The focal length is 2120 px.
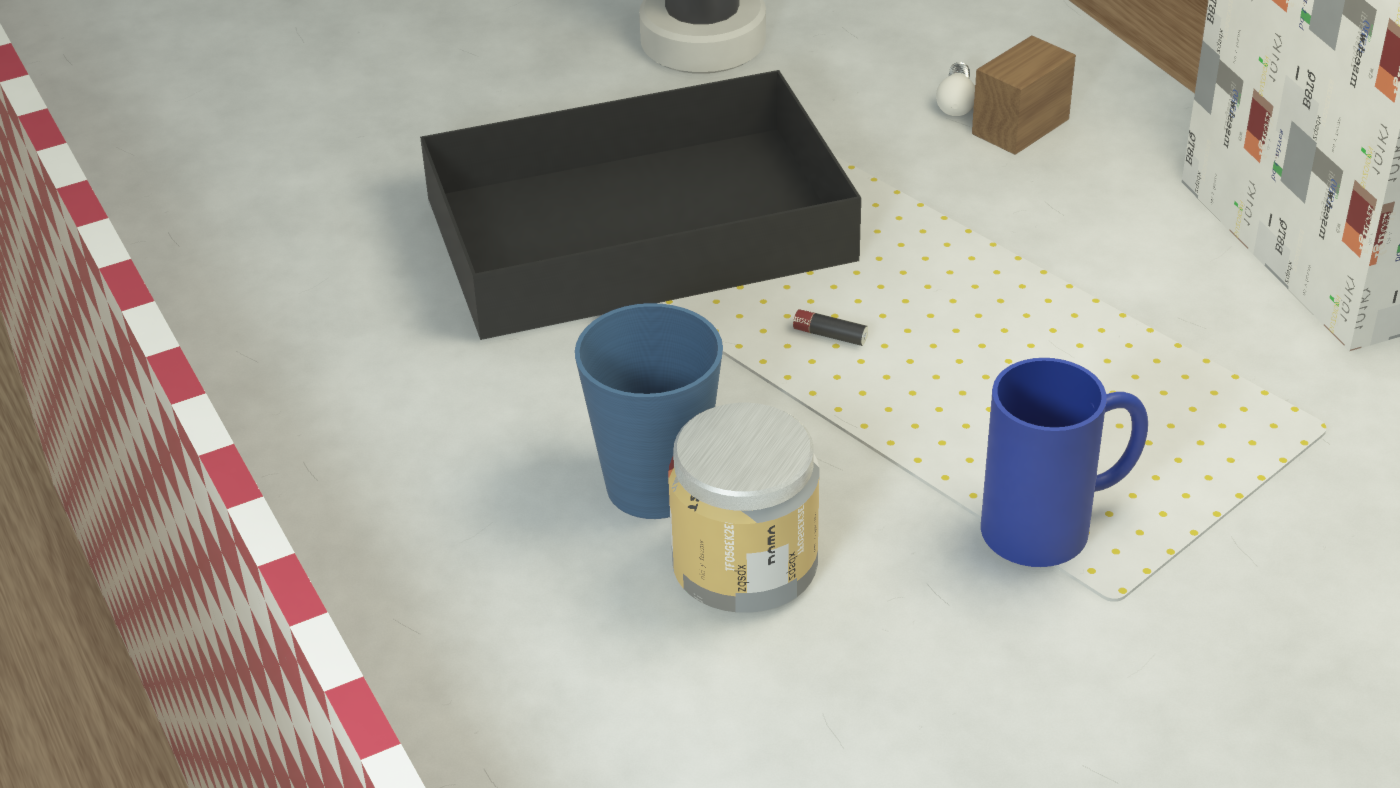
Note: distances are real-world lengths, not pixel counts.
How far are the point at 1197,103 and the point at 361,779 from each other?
84.3 cm

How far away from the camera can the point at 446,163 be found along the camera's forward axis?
157.2cm

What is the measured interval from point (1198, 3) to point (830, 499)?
6.383 feet

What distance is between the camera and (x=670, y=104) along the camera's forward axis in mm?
1599

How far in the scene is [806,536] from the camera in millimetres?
1236

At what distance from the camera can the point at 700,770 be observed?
1.169 metres

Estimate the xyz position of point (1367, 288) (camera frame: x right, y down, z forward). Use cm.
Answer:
(44.0, -7.0, 139.7)

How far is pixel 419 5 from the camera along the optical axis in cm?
181.3

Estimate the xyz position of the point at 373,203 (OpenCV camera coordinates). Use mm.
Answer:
(-245, -143, 1590)

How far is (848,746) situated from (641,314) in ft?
0.989

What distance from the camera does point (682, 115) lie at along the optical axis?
5.276 feet

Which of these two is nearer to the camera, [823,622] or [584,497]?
[823,622]

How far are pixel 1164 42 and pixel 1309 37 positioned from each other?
1.640m

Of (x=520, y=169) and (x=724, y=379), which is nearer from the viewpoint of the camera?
(x=724, y=379)

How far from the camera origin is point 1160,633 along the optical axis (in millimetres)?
1239

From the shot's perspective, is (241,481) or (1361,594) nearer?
(241,481)

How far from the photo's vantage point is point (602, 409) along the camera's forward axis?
126.3cm
